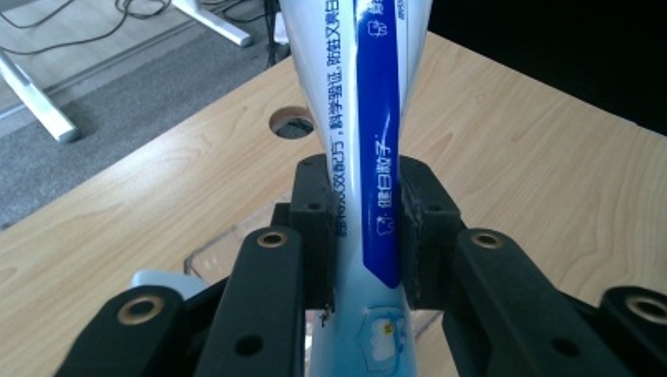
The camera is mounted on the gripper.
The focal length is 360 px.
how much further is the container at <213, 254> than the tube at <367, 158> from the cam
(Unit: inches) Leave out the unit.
7.7
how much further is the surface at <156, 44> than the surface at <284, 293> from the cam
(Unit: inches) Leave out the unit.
52.9
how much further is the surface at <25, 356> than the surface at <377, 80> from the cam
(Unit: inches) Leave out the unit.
5.9
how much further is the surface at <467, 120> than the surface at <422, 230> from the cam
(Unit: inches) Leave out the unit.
11.9
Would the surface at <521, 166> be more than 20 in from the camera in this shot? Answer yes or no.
no
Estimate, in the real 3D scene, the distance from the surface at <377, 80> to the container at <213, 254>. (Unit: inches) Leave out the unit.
9.3
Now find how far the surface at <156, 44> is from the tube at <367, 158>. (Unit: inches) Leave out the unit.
62.5
